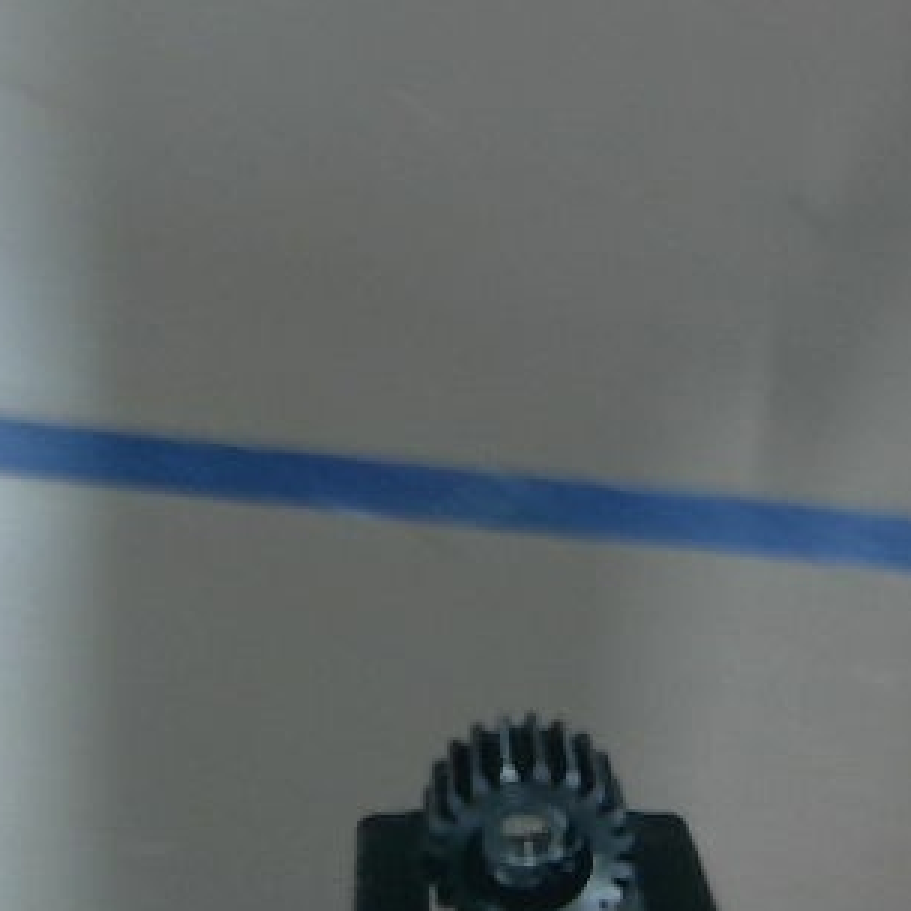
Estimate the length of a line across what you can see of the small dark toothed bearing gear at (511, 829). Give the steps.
True size ≈ 2.1 cm
Endpoints: (425, 839), (625, 817)
Apparent size = √((625 - 425)² + (839 - 817)²) = 201 px
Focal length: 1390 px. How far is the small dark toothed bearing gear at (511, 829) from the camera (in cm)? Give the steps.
Depth = focal length · true size / apparent size = 1390 · 2.1 / 201 = 14.5 cm
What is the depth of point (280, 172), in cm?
23.9
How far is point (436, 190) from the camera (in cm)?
24.0
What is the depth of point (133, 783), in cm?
27.8
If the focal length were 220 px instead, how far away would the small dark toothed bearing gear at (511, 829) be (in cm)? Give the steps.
Depth = focal length · true size / apparent size = 220 · 2.1 / 201 = 2.3 cm
